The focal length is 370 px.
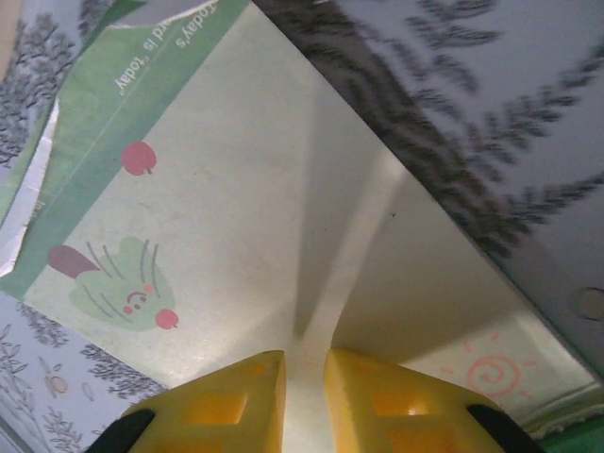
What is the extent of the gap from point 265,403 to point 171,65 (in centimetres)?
8.1

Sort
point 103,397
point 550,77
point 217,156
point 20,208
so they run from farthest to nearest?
point 103,397 → point 20,208 → point 217,156 → point 550,77

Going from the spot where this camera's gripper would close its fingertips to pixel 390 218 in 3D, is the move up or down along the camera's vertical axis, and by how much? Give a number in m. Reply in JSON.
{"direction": "up", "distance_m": 0.037}

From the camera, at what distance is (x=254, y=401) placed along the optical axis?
66 millimetres

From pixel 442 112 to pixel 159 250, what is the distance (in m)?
0.08

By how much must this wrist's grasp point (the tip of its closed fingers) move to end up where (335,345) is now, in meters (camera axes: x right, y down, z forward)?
(0.007, -0.002, 0.011)

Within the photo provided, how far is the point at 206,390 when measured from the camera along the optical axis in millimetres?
71

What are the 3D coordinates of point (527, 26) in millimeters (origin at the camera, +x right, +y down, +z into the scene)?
(44, -40, 73)

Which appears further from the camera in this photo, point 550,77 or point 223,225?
point 223,225

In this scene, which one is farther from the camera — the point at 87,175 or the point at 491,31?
the point at 87,175

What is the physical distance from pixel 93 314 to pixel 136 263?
2.9 cm

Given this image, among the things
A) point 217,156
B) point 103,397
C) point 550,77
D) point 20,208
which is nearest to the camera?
point 550,77

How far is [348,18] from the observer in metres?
0.08

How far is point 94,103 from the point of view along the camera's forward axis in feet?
0.33

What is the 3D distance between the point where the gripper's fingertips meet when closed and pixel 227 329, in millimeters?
31

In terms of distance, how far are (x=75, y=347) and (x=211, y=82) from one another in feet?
0.37

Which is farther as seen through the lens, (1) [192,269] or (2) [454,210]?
(1) [192,269]

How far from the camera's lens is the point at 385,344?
10.0cm

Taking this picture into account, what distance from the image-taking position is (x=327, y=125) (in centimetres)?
8.7

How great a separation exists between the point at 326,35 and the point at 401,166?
3.4 centimetres

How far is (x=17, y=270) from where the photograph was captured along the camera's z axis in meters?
0.12

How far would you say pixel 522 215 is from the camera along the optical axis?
0.271 feet

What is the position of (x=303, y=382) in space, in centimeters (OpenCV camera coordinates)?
(0.0, 4.8, 11.3)

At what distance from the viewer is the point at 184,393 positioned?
0.07 meters

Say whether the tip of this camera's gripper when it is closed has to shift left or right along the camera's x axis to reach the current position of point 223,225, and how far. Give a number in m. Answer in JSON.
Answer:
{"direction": "left", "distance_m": 0.024}

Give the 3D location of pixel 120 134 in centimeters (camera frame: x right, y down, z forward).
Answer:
(-5.1, -2.5, 10.0)

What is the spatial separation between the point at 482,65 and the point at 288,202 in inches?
2.09
